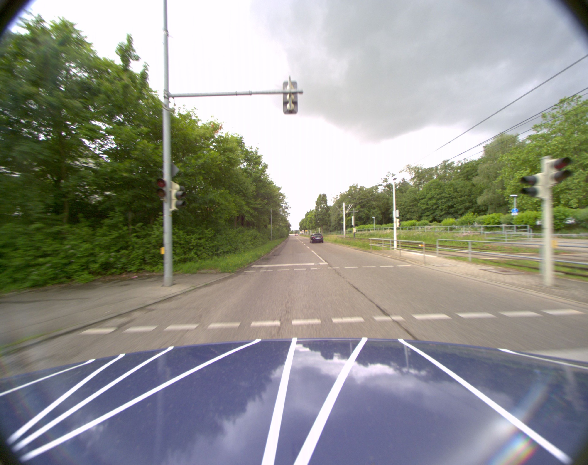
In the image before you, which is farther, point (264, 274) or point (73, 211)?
point (73, 211)

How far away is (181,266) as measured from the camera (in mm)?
9027

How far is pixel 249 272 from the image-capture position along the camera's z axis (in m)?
9.14

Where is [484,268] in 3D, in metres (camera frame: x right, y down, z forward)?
(7.55, 1.32, 8.24)

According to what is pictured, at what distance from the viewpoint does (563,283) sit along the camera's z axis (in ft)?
19.2

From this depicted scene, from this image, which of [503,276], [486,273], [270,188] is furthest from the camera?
[270,188]

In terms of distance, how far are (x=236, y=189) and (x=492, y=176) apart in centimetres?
4970

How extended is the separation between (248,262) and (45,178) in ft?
30.7

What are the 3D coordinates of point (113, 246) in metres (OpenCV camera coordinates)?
(-6.91, 0.45, 7.86)

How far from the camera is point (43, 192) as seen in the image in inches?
274

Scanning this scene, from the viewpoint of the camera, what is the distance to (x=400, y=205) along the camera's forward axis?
2808 inches

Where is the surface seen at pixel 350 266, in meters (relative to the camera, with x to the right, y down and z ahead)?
(2.69, 1.55, 10.00)

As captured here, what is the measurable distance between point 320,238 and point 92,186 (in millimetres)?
24472

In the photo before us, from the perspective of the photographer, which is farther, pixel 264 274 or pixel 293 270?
pixel 293 270

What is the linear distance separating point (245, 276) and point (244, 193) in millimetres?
9343

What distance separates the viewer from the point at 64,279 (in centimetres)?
661

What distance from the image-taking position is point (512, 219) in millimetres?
20510

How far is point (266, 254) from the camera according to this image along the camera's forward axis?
49.8ft

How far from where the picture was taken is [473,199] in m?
52.4

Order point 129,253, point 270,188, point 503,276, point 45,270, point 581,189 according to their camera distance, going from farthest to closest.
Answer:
1. point 581,189
2. point 270,188
3. point 129,253
4. point 503,276
5. point 45,270

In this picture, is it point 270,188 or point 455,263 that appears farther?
point 270,188

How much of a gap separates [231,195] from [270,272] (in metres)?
8.15

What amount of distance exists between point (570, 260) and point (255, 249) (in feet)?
58.6
